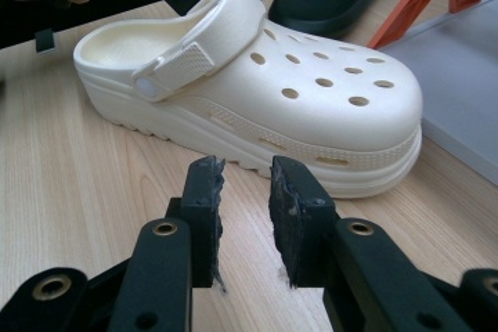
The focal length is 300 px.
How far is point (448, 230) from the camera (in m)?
0.177
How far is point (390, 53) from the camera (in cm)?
26.8
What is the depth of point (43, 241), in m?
0.198
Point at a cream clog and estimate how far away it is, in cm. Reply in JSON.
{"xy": [246, 89], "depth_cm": 17.2}
